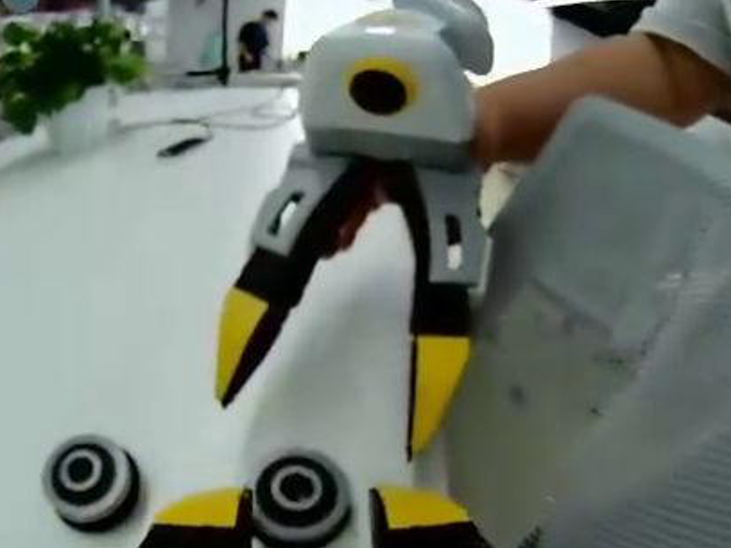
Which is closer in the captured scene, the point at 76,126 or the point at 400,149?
the point at 400,149

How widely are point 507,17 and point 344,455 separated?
543.9 cm

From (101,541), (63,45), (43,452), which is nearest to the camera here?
(101,541)

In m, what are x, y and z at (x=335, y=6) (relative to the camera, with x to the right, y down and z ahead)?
(-0.217, -3.378, 3.936)

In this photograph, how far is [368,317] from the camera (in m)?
0.250

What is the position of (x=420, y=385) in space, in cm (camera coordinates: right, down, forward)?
(2.1, 4.1, 13.6)

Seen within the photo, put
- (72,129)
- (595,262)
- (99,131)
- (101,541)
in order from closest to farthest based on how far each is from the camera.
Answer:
(101,541)
(595,262)
(72,129)
(99,131)

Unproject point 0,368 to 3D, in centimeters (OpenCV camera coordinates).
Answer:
(-22.1, 5.2, 14.8)

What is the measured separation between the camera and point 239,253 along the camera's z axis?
0.962ft

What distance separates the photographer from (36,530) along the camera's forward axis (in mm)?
86

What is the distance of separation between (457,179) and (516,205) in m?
0.084

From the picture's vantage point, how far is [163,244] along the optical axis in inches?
11.42

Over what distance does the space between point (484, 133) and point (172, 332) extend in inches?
8.77

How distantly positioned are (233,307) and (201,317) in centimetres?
8.8

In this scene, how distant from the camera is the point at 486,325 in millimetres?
237

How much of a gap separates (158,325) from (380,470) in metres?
0.157

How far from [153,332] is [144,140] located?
23.01 inches

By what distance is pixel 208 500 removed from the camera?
85mm

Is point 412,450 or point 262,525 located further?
point 412,450

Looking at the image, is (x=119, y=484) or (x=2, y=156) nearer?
(x=119, y=484)

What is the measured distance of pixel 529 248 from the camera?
0.725 ft

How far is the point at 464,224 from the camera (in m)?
0.161

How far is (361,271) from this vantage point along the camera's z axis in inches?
11.73
